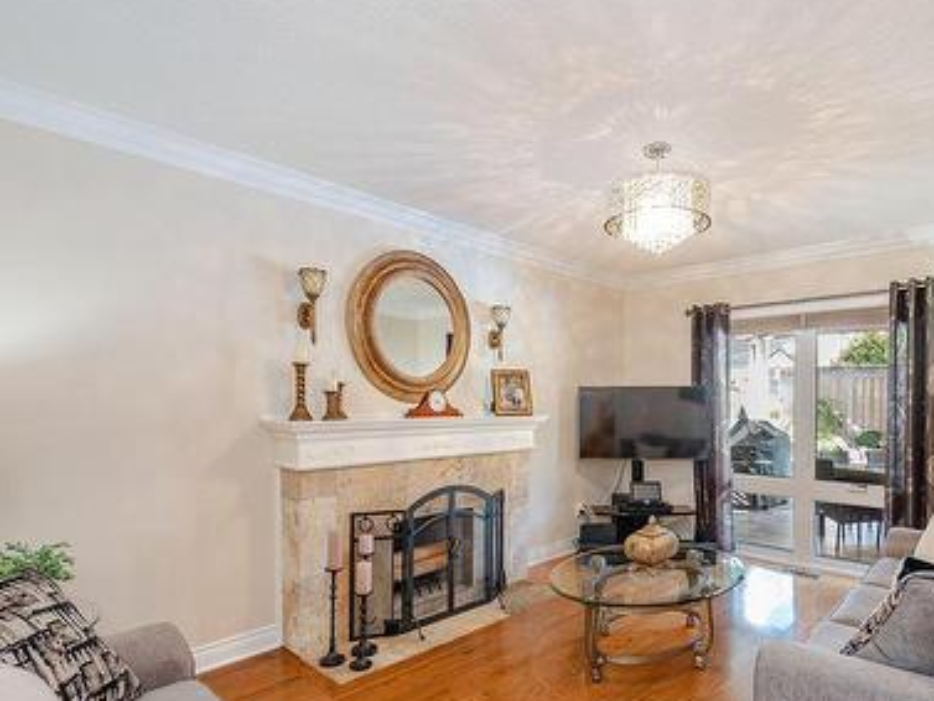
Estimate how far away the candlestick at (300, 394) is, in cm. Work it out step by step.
Edge pixels: (300, 361), (300, 421)
Real size ≈ 32.2 cm
Size in pixels = 421 - 361 = 60 px
Focal length ≈ 590 px
Distance = focal length · real size / size in pixels = 590 · 32.2 / 60 = 316.6 cm
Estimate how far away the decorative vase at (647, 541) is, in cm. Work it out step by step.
Edge pixels: (632, 562), (671, 529)
Real size ≈ 26.6 cm
Size in pixels = √((671 - 632)² + (562 - 529)²) = 51 px
Distance = focal length · real size / size in pixels = 590 · 26.6 / 51 = 307.7 cm
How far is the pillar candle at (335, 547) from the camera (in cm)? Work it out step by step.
Edge pixels: (336, 529), (334, 571)
Real size ≈ 22.0 cm
Size in pixels = √((336 - 334)² + (571 - 529)²) = 42 px
Distance = focal length · real size / size in pixels = 590 · 22.0 / 42 = 309.0 cm
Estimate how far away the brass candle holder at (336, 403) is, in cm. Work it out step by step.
Edge pixels: (336, 381), (339, 420)
Real size ≈ 21.5 cm
Size in pixels = √((339 - 336)² + (420 - 381)²) = 39 px
Distance = focal length · real size / size in pixels = 590 · 21.5 / 39 = 325.3 cm
